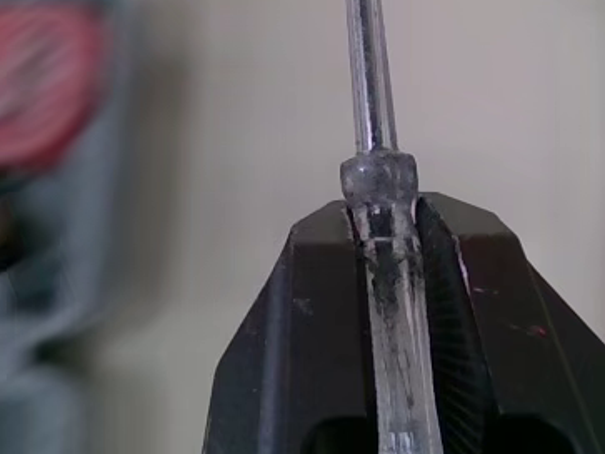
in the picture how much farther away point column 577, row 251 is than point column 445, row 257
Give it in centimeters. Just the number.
9.2

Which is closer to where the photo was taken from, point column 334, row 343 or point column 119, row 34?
point column 334, row 343

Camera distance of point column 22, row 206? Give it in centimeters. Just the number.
21.3

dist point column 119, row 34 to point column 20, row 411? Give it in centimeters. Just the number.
11.8

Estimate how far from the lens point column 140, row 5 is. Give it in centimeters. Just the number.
22.2

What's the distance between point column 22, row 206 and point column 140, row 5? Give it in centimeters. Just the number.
7.8

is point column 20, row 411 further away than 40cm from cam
no

